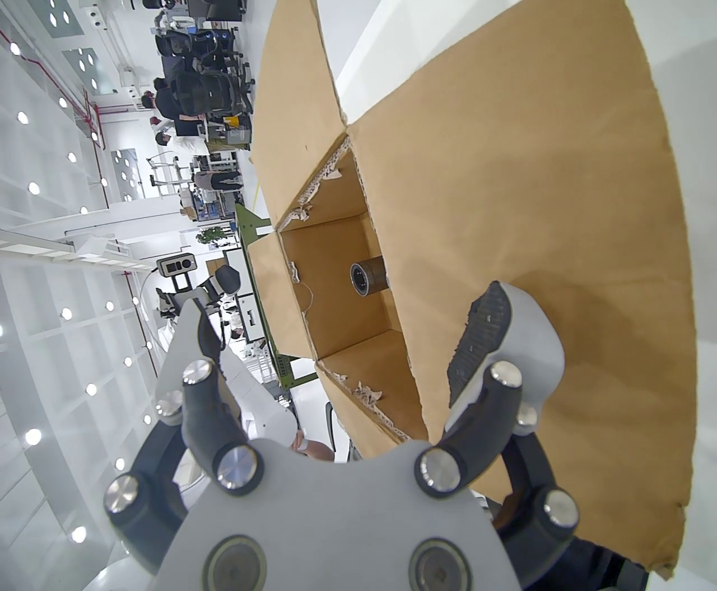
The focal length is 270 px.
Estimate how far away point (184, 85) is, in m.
2.710
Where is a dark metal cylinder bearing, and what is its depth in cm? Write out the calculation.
Position in the image: (369, 277)
Edge pixels: (364, 260), (374, 293)
Size in pixels = sqrt((374 - 364)^2 + (293 - 260)^2) = 34 px
True size ≈ 4.9 cm
Depth = focal length * true size / size in pixels = 270 * 4.9 / 34 = 38.9 cm
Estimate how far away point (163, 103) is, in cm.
282.8
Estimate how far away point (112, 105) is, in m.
5.435
